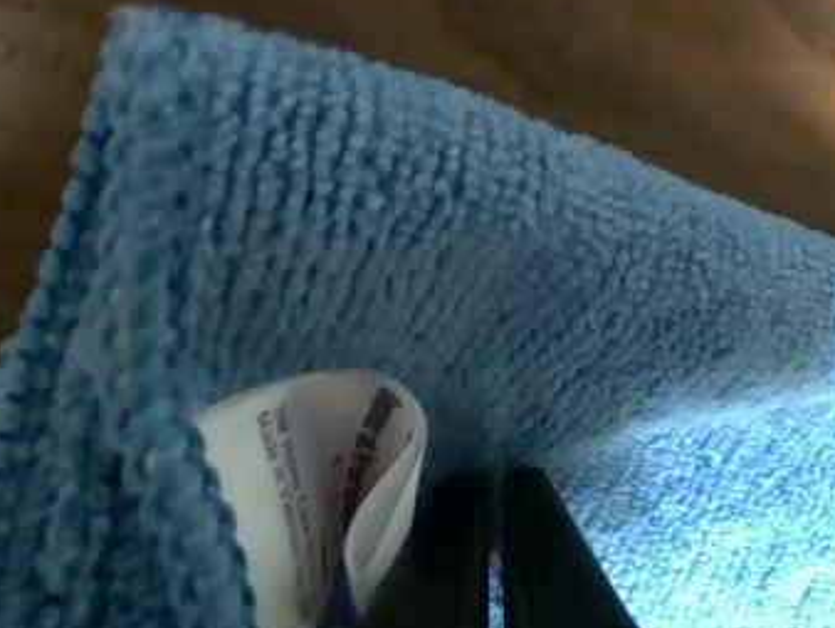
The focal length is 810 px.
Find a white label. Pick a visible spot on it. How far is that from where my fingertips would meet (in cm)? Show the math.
Where the fingertips would meet: pixel (471, 505), depth ~ 9.5 cm
White label: pixel (337, 480), depth ~ 7.5 cm
Forward = object depth - fingertip depth = 7.5 - 9.5 = -2.0 cm
Right of the fingertips ~ -1.2 cm
Down from the fingertips ~ -1.0 cm
Total distance = sqrt(forward**2 + right**2 + down**2) = sqrt((-2.0)**2 + (-1.2)**2 + (-1.0)**2) = 2.5 cm
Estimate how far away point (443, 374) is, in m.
0.08
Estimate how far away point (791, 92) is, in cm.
10.7
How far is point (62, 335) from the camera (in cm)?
6.6
